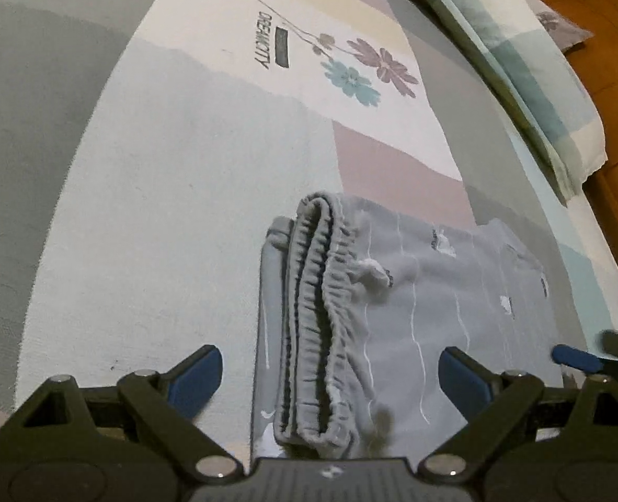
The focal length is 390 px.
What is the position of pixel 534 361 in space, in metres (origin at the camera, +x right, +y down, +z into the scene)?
(0.203, 0.099, 0.300)

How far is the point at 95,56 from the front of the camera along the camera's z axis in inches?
7.75

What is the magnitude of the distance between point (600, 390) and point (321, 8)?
498 mm

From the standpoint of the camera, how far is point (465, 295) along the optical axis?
0.875 ft

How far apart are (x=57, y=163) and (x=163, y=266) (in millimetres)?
77

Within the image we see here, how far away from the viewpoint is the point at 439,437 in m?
0.189

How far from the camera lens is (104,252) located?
0.512ft

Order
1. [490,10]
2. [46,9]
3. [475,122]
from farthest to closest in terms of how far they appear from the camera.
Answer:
[490,10]
[475,122]
[46,9]

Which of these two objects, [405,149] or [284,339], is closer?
[284,339]

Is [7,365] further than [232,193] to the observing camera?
No

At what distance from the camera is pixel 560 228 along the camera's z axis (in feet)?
1.815

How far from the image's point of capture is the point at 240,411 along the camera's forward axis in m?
0.156

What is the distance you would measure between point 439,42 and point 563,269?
494 millimetres

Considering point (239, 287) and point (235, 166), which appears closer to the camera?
point (239, 287)

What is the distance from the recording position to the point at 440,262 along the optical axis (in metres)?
0.263

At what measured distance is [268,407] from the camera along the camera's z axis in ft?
0.523

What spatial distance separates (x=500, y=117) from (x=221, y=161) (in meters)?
0.622

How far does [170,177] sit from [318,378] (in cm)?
12.5

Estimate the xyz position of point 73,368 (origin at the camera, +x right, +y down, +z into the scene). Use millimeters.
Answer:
(-93, 45, 127)

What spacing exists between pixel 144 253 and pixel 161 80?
0.402ft

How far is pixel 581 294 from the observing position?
48.0 cm

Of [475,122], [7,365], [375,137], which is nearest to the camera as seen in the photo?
[7,365]

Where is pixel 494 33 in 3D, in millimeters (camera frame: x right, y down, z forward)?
(383, -463, 658)
